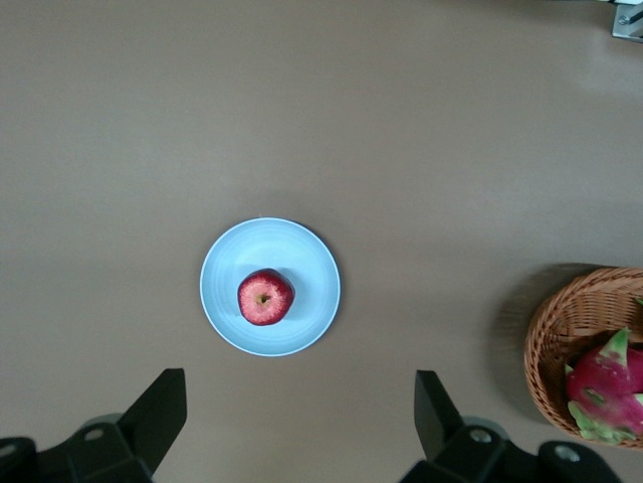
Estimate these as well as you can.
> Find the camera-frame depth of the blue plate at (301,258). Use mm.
563 mm
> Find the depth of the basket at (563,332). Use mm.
558 mm
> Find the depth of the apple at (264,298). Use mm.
495 mm
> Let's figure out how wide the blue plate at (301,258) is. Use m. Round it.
0.20 m
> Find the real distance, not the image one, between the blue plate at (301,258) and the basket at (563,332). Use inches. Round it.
15 in
